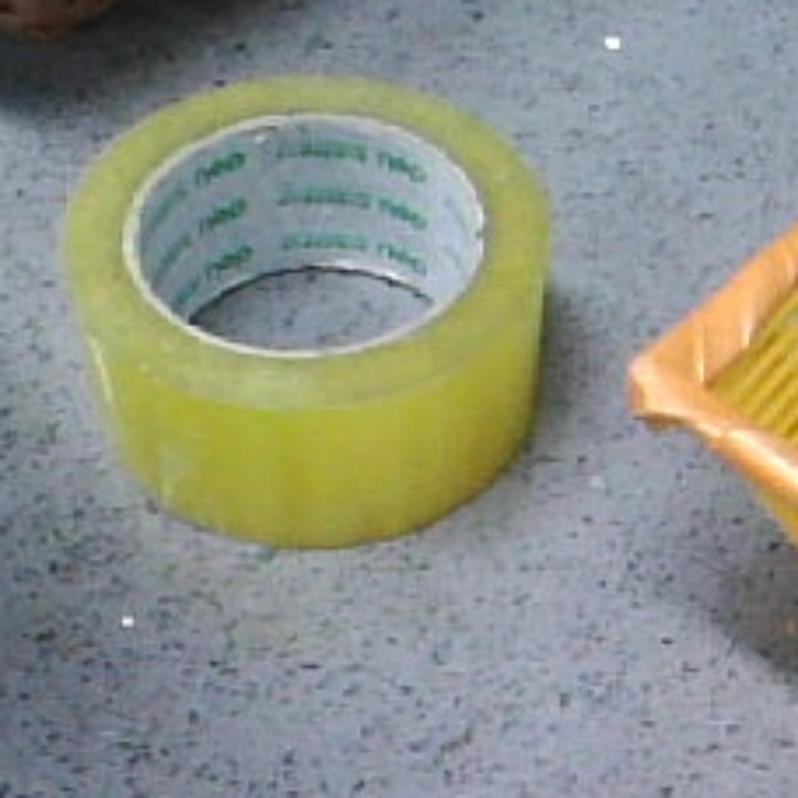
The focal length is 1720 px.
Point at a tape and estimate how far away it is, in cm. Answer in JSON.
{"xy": [246, 183], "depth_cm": 42.5}
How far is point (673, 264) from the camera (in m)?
0.454
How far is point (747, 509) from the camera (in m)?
0.402
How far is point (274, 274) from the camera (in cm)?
45.2
